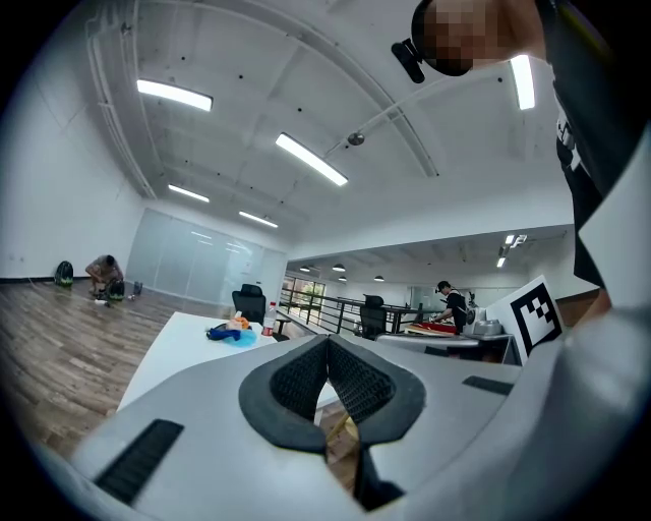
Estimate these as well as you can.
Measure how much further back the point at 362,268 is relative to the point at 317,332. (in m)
1.98 m
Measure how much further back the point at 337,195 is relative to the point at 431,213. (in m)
1.66 m
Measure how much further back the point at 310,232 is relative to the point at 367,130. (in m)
3.09 m
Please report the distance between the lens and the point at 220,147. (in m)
2.64 m
